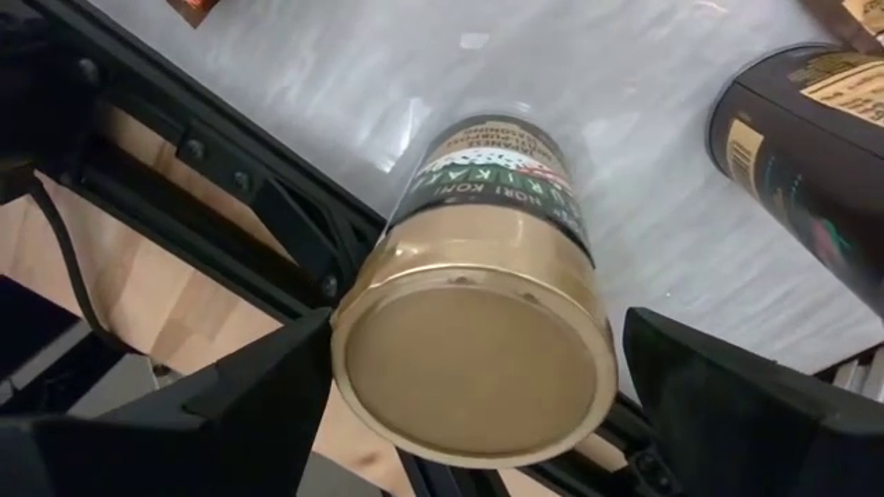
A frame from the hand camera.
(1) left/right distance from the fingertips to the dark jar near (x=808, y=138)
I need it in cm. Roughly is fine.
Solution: right 8
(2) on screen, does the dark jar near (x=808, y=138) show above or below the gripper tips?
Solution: Above
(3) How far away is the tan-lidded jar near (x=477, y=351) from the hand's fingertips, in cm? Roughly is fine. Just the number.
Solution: 2
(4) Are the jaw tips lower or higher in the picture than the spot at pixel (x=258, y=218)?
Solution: Lower
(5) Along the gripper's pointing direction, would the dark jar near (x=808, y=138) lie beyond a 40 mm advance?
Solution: No
